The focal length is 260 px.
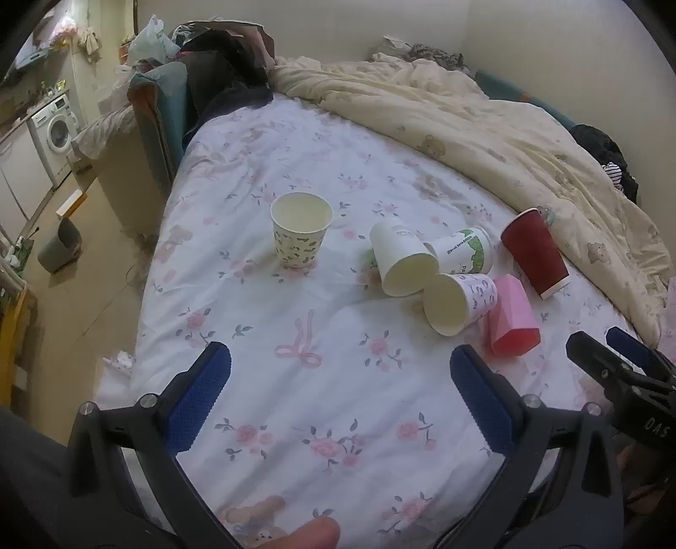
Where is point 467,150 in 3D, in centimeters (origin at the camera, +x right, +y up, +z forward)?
(27.4, 25.7, 46.5)

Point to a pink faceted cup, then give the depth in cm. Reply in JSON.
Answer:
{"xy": [511, 317], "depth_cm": 24.3}

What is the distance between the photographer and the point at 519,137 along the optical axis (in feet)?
1.903

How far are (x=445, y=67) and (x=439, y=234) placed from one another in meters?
1.460

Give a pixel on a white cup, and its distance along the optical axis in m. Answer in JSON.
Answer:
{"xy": [402, 259], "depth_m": 0.261}

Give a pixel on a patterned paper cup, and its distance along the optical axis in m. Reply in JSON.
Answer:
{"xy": [301, 229], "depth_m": 0.270}

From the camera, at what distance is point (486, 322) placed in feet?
0.958

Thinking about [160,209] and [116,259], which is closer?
[160,209]

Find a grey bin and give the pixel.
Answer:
(61, 244)

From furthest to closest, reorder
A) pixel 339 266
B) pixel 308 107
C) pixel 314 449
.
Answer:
pixel 308 107 > pixel 339 266 > pixel 314 449

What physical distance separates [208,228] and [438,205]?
0.378 m

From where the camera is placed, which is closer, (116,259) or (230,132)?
(230,132)

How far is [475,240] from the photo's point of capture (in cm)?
29.2

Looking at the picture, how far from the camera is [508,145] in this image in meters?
0.526

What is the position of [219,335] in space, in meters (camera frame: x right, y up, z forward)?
(-0.124, -0.067, 0.244)

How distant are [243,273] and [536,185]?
0.571 metres

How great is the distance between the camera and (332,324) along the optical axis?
27.3cm

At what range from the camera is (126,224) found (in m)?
0.734

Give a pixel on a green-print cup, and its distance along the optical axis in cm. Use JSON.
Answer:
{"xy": [465, 248], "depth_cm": 28.9}

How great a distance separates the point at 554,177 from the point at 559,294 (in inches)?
15.63

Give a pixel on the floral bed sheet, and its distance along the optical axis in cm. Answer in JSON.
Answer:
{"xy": [275, 338], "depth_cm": 25.2}

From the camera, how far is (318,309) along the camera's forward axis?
281 millimetres

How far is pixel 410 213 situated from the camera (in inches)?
16.27
